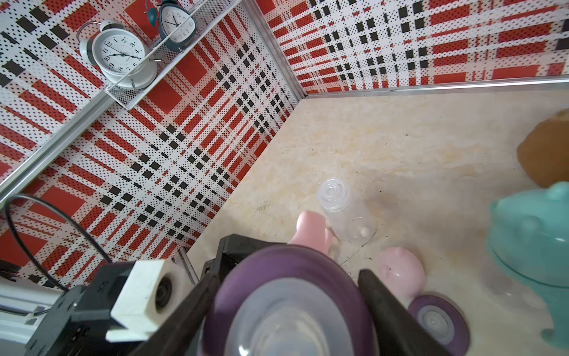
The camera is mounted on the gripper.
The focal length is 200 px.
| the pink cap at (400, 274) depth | 29.5 cm |
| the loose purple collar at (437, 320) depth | 26.2 cm |
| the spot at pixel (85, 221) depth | 53.1 cm |
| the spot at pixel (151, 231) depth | 64.1 cm |
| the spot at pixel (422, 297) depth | 28.9 cm |
